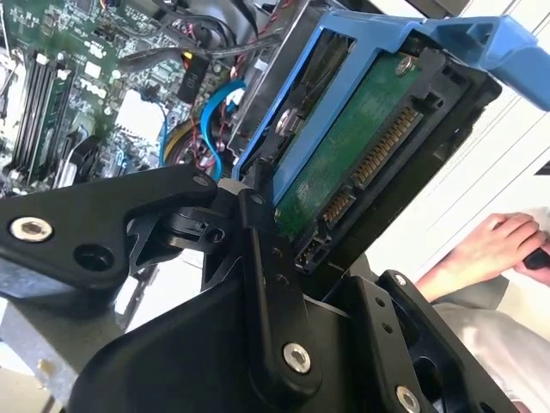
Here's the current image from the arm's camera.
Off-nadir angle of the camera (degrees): 34°
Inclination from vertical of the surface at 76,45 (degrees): 85°
